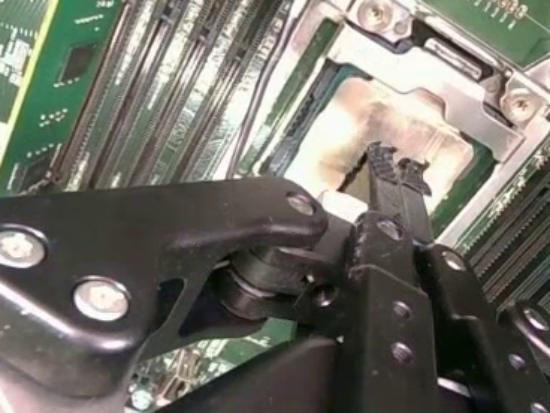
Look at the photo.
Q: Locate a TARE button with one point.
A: Not in view
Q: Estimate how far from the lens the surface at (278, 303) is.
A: 11.0 centimetres
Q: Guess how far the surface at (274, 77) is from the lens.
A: 16.0 centimetres
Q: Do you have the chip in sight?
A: Yep
